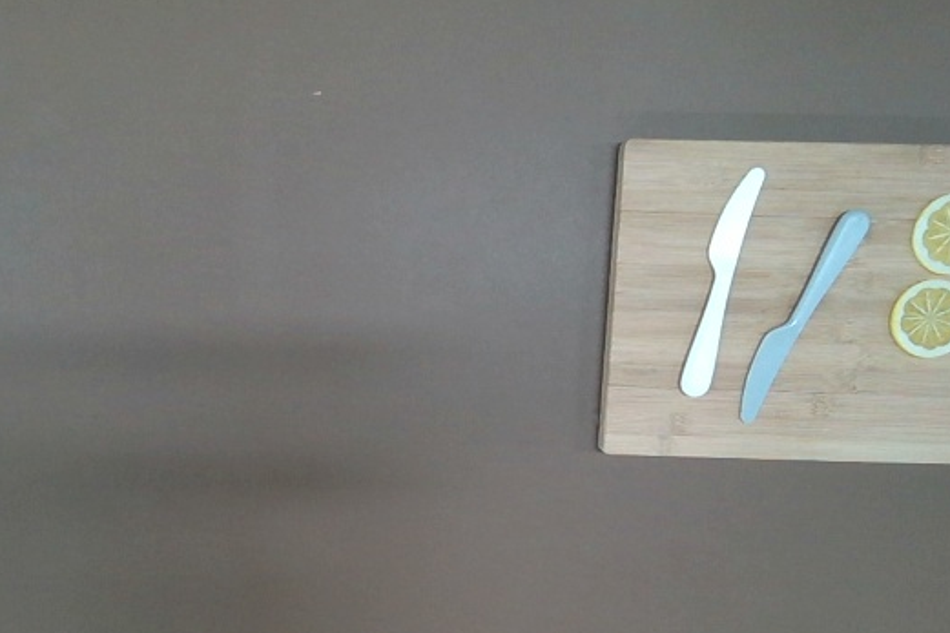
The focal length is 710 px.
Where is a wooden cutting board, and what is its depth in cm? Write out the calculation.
Position in the image: (850, 398)
Endpoints: (786, 459), (794, 143)
Size in the image = √((794 − 786)² + (459 − 143)²) = 316 px
Real size ≈ 23.9 cm
Distance = focal length × real size ÷ size in the image = 710 × 23.9 ÷ 316 = 53.7 cm
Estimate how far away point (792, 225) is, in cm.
52.3
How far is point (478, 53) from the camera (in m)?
0.521
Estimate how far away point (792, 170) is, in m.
0.517
